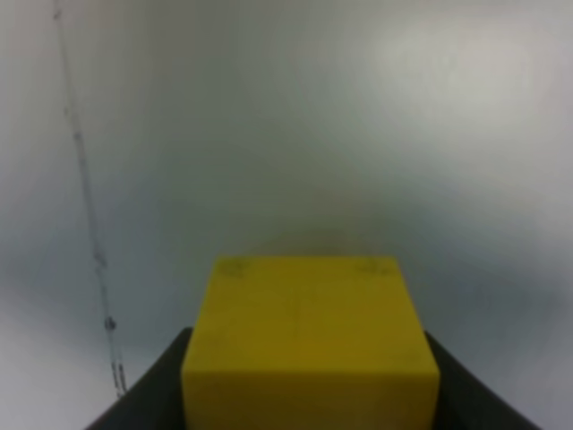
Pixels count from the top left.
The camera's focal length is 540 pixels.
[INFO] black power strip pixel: No black power strip in this image
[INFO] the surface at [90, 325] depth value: 16.4 centimetres
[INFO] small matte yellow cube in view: Yes
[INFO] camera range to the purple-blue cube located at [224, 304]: No purple-blue cube in view
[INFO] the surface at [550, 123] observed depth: 13.3 centimetres
